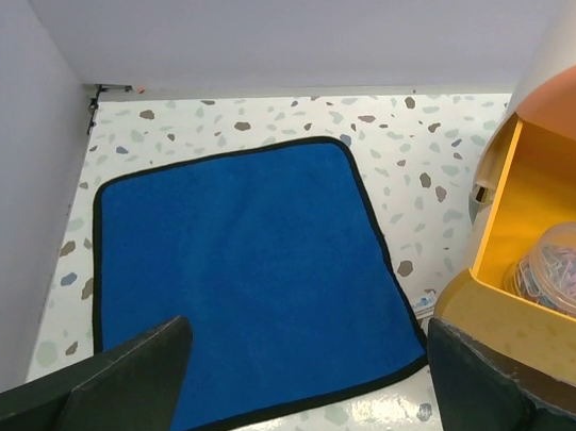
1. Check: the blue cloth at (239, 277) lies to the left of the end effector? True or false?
True
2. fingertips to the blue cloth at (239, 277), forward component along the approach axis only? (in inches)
6.8 in
